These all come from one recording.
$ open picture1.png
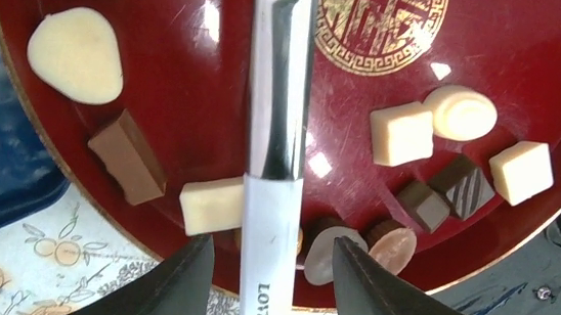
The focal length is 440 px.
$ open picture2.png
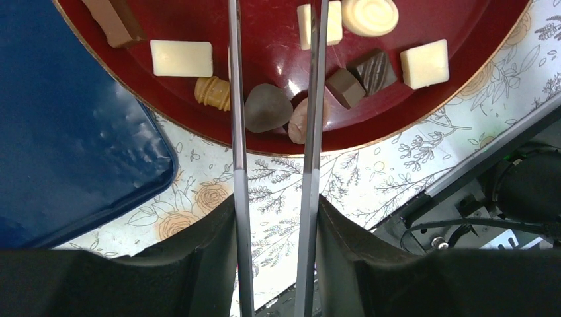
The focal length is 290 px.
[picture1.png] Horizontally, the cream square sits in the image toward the right.
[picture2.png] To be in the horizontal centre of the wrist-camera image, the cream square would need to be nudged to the right.
